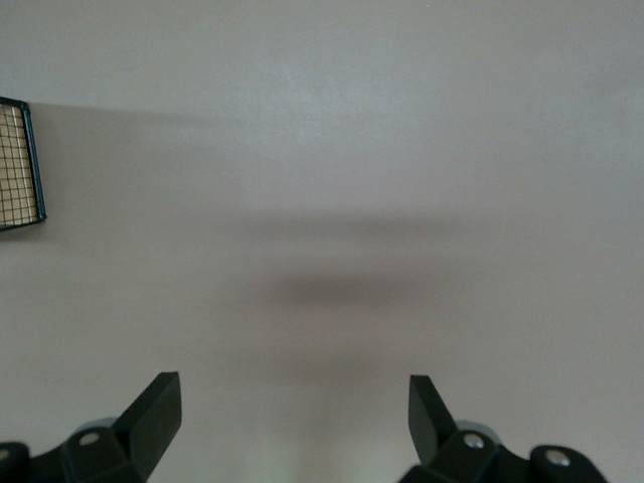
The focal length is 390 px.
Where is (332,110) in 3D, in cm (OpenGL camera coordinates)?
(1.0, 16.9, -49.5)

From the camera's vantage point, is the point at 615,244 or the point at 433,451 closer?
the point at 433,451

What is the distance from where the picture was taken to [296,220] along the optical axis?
526mm

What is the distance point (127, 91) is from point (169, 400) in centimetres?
47.6

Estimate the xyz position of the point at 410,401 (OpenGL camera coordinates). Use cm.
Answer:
(3.3, -6.2, -15.1)

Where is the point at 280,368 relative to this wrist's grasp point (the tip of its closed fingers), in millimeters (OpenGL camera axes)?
(-55, -126, -410)

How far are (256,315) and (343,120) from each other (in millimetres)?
293

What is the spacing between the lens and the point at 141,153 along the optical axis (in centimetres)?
51.0

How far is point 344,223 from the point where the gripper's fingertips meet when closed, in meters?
0.374

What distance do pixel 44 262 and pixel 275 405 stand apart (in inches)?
15.35

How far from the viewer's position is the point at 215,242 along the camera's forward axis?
0.534m

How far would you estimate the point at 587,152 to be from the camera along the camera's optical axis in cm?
50.0

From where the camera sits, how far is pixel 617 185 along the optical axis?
50.8cm

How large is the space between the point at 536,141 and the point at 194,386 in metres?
0.590

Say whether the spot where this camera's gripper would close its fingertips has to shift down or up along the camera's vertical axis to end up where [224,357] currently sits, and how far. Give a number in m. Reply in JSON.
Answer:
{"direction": "down", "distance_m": 0.109}

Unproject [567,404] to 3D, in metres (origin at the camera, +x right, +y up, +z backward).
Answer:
(0.364, -0.242, -0.579)

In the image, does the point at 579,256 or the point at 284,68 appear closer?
the point at 284,68

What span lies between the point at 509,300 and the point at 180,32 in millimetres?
560

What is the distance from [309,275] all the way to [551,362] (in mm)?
378

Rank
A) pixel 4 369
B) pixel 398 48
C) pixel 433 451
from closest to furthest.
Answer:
1. pixel 433 451
2. pixel 398 48
3. pixel 4 369

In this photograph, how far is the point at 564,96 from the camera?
1.593 feet

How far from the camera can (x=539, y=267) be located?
1.753 ft

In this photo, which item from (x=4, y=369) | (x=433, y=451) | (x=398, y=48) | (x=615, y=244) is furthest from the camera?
(x=4, y=369)

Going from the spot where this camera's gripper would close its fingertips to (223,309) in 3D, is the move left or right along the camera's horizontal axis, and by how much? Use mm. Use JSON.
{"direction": "left", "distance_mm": 133}

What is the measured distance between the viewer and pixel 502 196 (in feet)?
1.688

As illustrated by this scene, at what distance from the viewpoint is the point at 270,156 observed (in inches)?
20.01

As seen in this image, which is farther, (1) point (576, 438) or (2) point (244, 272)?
(1) point (576, 438)
